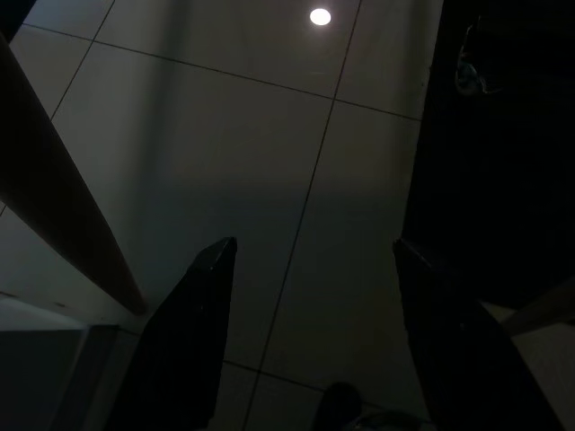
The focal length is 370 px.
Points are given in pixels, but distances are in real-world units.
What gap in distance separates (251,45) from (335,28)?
0.220m

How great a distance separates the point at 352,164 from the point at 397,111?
0.179 meters

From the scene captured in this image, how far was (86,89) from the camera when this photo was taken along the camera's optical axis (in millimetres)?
860

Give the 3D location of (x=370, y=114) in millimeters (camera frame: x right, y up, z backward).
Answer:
(187, 233, -865)

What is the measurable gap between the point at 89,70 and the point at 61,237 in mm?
744

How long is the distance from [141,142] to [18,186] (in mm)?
651

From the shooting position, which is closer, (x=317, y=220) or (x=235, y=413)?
(x=235, y=413)

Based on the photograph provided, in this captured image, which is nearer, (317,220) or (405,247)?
(405,247)

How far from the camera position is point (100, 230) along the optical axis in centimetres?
33.8

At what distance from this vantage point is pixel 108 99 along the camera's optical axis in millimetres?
855

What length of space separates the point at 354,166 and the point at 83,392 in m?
0.687

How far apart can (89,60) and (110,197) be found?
0.357m

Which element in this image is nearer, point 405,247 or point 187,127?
point 405,247

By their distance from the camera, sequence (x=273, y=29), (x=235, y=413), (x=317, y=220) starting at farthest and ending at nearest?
1. (x=273, y=29)
2. (x=317, y=220)
3. (x=235, y=413)

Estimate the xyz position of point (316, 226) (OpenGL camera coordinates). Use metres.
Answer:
(0.054, -0.029, -0.780)

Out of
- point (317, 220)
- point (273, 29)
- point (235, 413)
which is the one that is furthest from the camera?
point (273, 29)

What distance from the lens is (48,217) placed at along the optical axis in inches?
10.38

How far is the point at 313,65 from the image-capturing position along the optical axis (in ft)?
2.944

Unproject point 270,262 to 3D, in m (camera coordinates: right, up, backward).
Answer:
(-0.042, -0.102, -0.753)

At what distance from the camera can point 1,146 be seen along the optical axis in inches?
7.43

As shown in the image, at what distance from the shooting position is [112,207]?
787mm

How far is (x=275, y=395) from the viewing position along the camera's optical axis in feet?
2.215

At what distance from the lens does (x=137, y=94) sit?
86.1 centimetres
